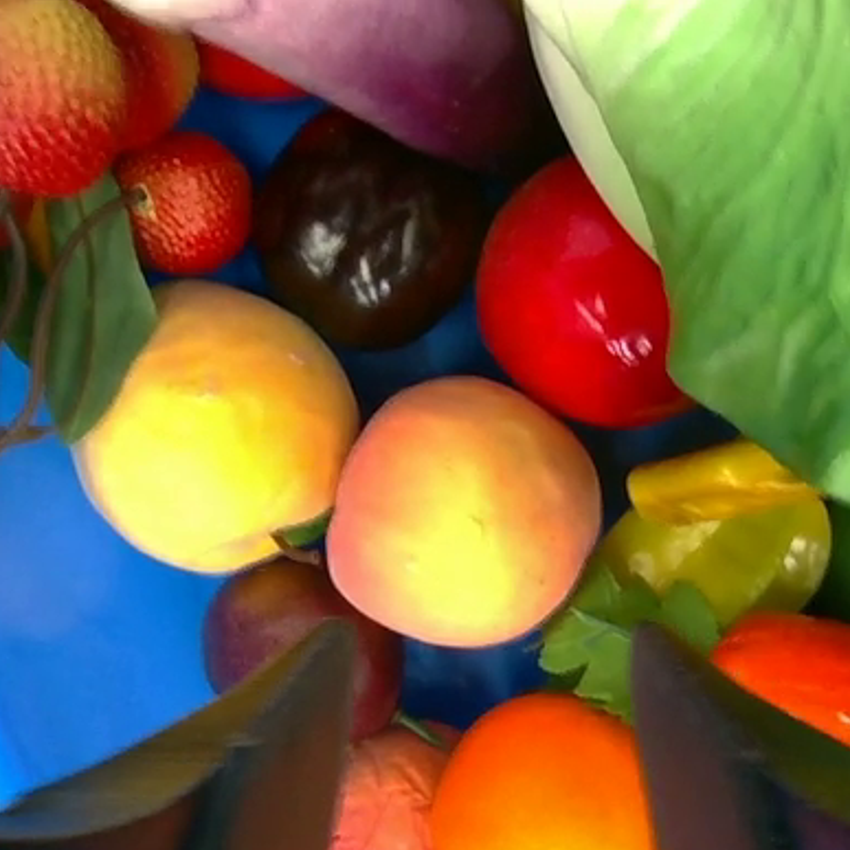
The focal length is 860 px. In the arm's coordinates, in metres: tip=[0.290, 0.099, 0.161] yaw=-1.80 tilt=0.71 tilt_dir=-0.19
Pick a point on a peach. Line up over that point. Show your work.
Peach: pixel (457, 508)
Spot straight below the gripper: (501, 566)
Gap right in the image ≈ -0.010 m
Gap up in the image ≈ 0.014 m
Image right, in the arm's axes = (cos(yaw), sin(yaw)) = (cos(-1.80), sin(-1.80)) = (-0.227, -0.974)
Image up, in the arm's axes = (-sin(yaw), cos(yaw)) = (0.974, -0.227)
Move = gap right × image right + gap up × image up = -0.010 × (-0.227, -0.974) + 0.014 × (0.974, -0.227) = (0.016, 0.007) m
New position = tip + move = (0.290, 0.099) + (0.016, 0.007) = (0.306, 0.106) m
Length of the move = √(0.016² + 0.007²) = 0.017 m
Already lined up (within 0.02 m)? 0.017 < 0.02, so yes
